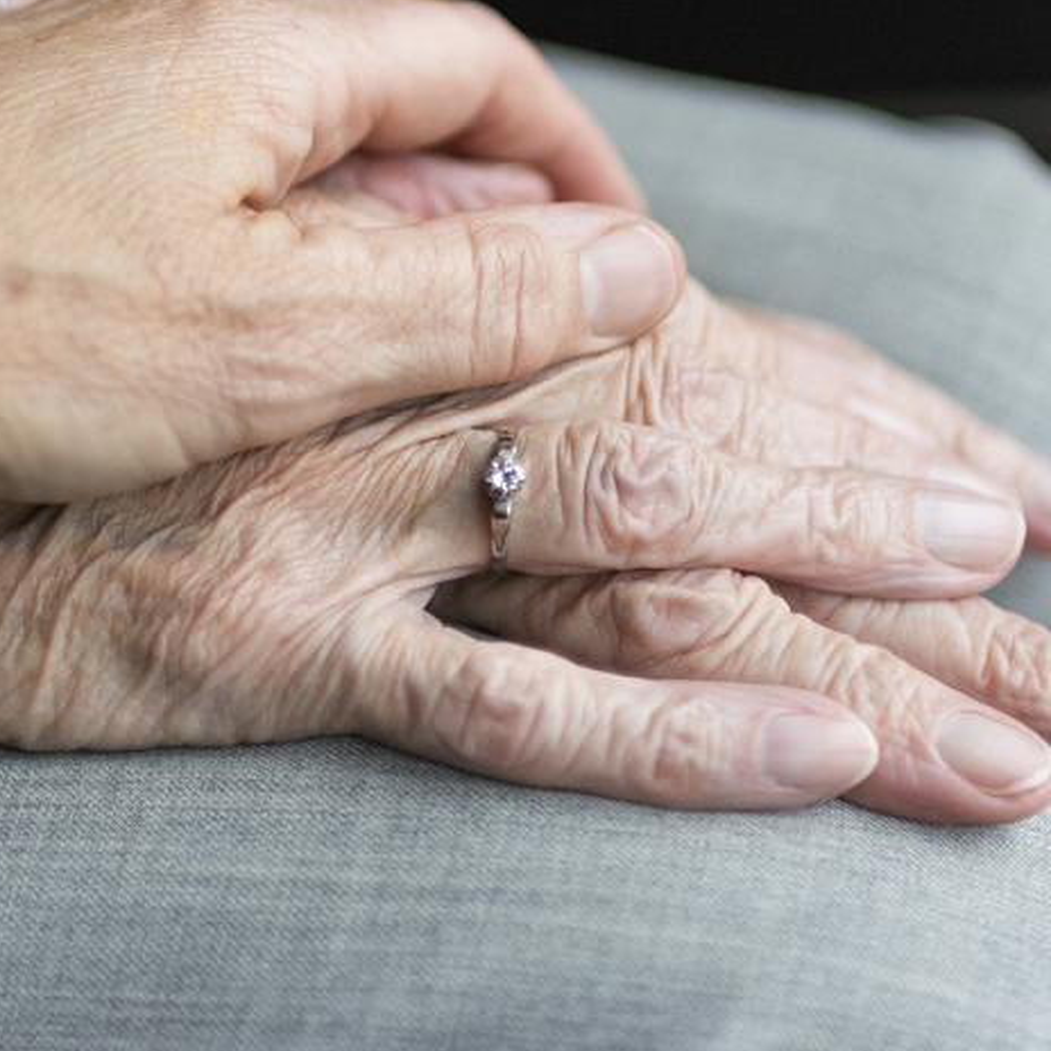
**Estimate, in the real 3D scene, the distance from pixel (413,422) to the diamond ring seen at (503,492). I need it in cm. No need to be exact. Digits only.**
2

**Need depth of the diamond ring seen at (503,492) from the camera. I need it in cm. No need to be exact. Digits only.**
29

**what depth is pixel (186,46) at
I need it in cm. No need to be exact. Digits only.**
29

